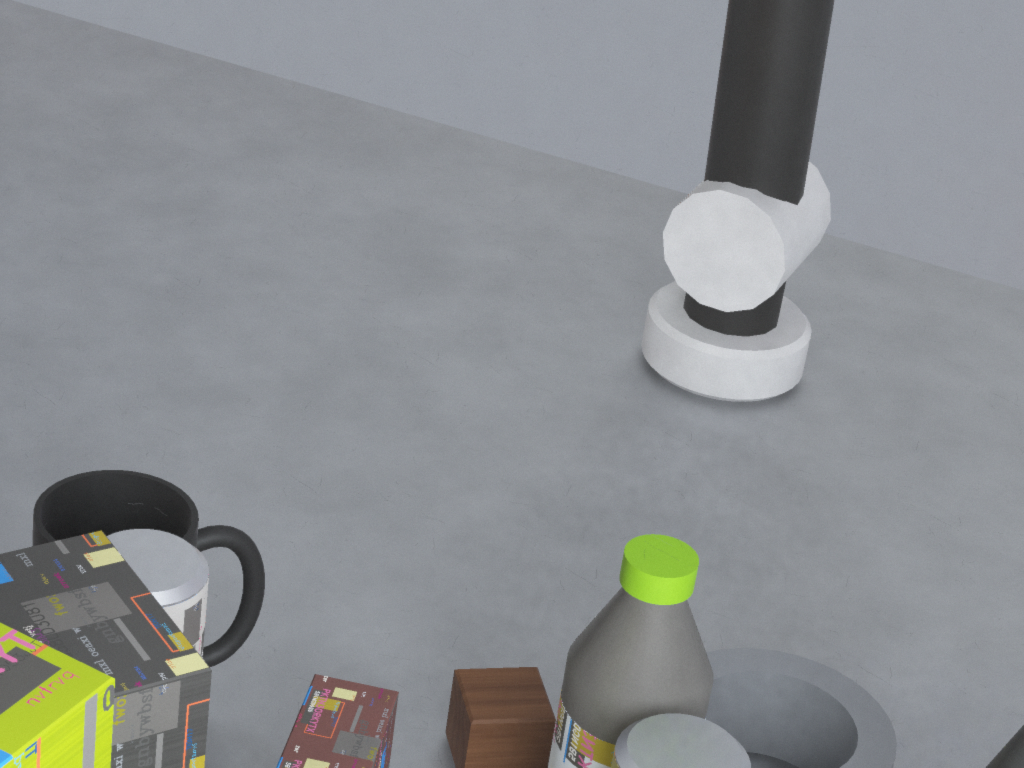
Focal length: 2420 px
**Depth of the bottle at (634, 656) from the viewer?**
0.96 metres or so.

**I need to know: is the block at (499, 718) nearer the camera than the surface at (647, 223) is? (yes/no)**
yes

**Can you tell me whether the surface at (826, 215) or the surface at (840, 199) is closer to the camera?**
The surface at (826, 215), by the look of it.

**Tell me if the surface at (610, 602) is beyond 1.6 metres from the camera. (yes/no)**
no

**How far does the surface at (840, 199) sit from the block at (499, 718)?**
~2.55 metres

